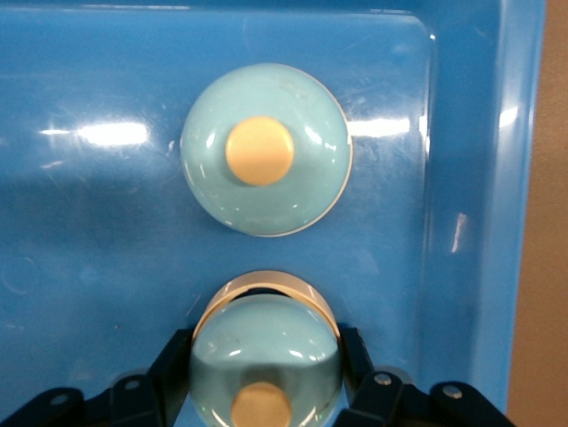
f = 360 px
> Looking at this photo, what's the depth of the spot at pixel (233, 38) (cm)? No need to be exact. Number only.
14
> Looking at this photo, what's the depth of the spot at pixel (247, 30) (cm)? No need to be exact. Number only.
14
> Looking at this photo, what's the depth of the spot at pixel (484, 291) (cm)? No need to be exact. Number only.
12
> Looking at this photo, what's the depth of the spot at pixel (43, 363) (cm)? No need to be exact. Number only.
16
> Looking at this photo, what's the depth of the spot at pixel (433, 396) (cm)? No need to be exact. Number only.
10
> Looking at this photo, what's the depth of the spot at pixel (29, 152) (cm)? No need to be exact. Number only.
15
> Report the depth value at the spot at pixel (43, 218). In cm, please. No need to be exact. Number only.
15
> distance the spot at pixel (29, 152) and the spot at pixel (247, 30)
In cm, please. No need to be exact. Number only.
10
